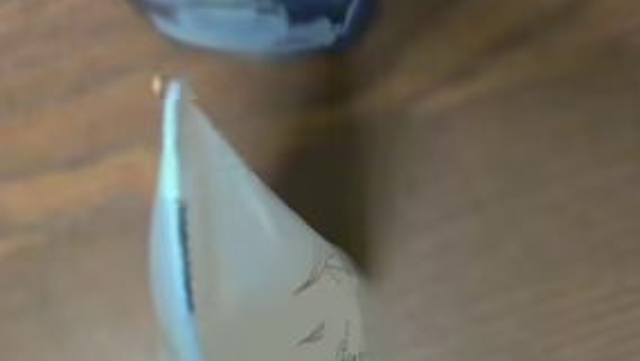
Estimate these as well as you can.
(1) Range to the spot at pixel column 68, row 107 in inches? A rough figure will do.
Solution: Its depth is about 10 inches.
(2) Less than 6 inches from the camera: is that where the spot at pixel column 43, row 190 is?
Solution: No.
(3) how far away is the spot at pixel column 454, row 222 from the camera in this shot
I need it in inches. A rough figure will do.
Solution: The spot at pixel column 454, row 222 sits about 10 inches away.
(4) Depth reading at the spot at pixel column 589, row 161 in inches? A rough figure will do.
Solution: Depth: 10 inches.
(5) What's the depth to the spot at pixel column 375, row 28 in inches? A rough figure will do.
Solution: Its depth is about 10 inches.
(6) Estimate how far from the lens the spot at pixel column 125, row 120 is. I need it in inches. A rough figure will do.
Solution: The depth is 10 inches.
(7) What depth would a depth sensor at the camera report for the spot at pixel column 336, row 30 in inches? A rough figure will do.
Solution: It's roughly 9 inches from the lens.
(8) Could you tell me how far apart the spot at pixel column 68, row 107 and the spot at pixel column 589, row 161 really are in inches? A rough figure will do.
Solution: The distance is about 7 inches.
